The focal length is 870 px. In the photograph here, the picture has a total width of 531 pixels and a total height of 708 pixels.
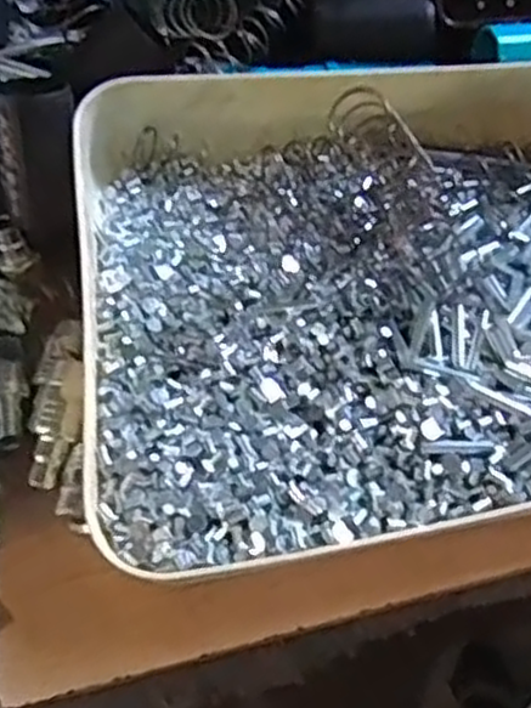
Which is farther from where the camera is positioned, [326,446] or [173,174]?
[173,174]

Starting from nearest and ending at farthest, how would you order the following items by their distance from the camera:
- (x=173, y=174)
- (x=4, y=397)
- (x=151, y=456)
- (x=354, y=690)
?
(x=151, y=456) < (x=4, y=397) < (x=173, y=174) < (x=354, y=690)

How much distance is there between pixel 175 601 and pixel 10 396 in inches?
4.48

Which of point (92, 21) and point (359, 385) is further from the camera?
point (92, 21)

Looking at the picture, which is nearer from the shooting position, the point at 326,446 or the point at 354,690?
the point at 326,446

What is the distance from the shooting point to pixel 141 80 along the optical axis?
38.4cm

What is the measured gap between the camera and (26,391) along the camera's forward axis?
0.39 m

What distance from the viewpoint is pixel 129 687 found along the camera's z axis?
1.094ft

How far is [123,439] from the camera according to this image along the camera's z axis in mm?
329

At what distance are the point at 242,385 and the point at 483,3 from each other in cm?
23.3

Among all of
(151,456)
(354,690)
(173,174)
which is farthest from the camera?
(354,690)

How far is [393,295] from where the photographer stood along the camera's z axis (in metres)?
0.37

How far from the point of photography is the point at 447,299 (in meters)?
0.35

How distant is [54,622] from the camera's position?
342 millimetres

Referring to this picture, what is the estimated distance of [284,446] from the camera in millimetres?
332

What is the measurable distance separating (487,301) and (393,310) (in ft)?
0.13

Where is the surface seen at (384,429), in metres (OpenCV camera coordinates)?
(0.046, 0.028, 0.335)

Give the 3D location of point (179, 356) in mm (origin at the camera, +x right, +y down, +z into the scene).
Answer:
(-34, 0, 351)

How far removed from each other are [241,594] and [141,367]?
9.5cm

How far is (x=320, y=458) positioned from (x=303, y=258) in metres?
0.10

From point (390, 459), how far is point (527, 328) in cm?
7.9

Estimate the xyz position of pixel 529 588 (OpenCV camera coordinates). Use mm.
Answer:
(106, 93, 355)

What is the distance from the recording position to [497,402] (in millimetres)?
333
